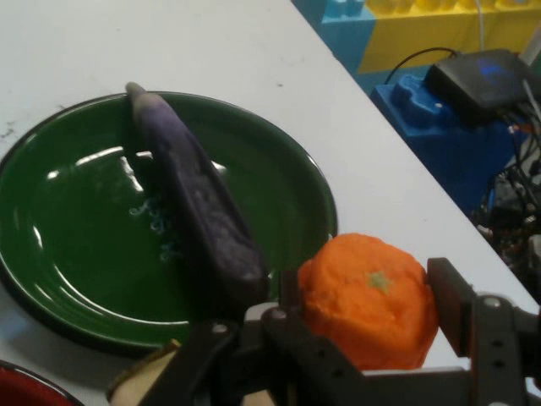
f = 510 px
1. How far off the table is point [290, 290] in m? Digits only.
0.154
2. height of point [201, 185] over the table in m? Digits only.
0.039
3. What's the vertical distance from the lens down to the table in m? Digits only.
0.289
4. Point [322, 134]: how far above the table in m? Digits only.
0.000
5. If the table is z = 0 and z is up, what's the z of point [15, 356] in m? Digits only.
0.000
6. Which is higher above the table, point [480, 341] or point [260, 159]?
point [480, 341]
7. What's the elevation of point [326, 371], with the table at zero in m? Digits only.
0.194
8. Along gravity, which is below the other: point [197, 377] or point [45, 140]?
point [45, 140]
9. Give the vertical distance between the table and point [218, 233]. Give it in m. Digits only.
0.040
